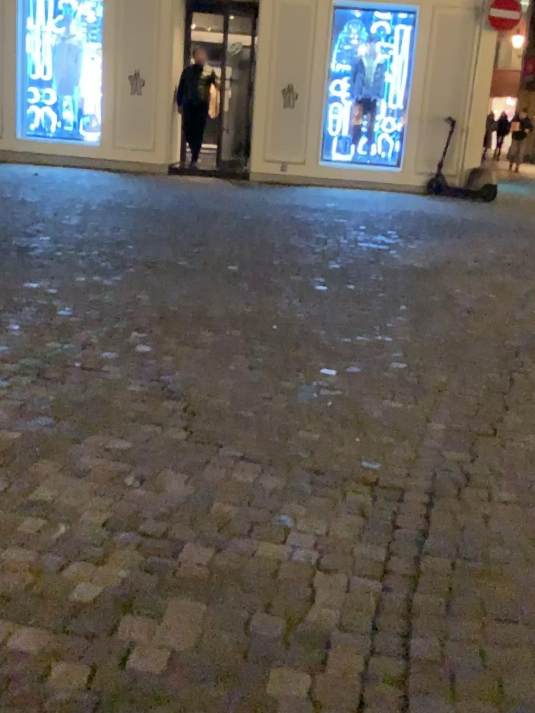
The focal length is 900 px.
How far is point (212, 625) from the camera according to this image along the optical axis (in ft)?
7.57

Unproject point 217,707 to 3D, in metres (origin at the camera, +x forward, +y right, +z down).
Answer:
(2.03, -0.11, 0.77)

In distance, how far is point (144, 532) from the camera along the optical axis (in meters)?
2.74

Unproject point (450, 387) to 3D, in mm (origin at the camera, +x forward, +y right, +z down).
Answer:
(4329, 888, 152)

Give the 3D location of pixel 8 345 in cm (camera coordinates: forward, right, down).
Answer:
(435, -124, -6)

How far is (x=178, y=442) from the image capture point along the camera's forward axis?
343cm

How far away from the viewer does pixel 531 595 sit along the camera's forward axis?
252 cm

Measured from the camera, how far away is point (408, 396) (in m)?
4.17

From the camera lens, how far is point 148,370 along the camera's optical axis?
4192 millimetres

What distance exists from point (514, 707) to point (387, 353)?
2862 mm

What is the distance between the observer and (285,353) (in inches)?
183

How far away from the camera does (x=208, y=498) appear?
3002mm

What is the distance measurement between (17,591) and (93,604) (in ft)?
0.67

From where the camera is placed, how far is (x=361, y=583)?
8.35 ft
